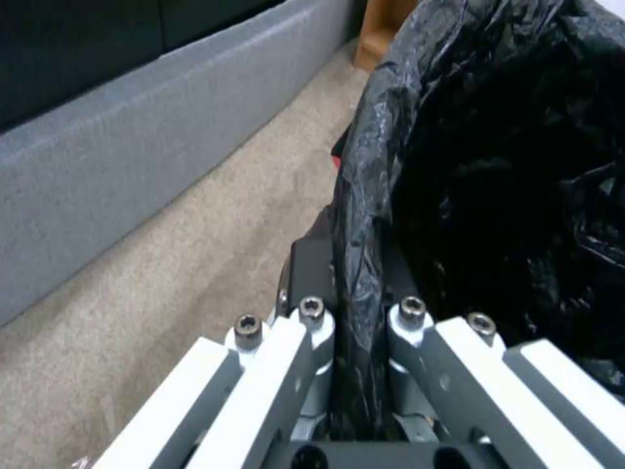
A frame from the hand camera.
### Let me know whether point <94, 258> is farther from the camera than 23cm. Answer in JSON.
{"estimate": true}

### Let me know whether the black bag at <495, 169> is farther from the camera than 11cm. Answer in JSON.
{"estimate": true}

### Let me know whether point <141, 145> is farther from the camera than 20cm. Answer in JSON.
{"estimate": true}

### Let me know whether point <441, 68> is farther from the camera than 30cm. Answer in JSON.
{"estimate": false}

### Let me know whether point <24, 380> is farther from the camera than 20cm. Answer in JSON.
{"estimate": true}

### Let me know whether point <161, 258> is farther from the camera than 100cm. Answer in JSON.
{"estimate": false}

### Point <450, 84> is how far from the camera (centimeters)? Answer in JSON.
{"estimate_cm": 15.0}

